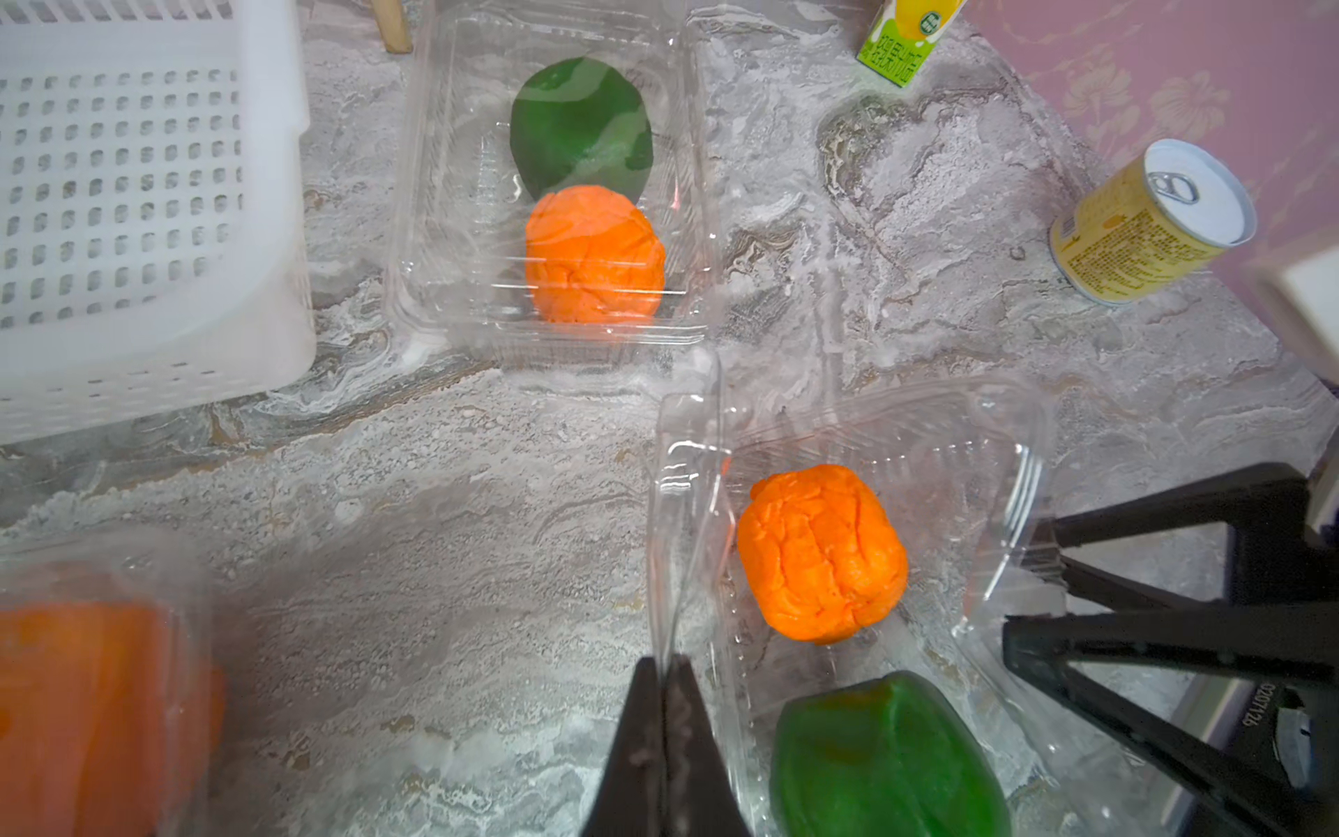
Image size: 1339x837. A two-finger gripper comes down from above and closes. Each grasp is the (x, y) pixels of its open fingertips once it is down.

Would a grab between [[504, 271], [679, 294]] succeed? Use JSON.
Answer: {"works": true}

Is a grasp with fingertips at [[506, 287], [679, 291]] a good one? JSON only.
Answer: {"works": true}

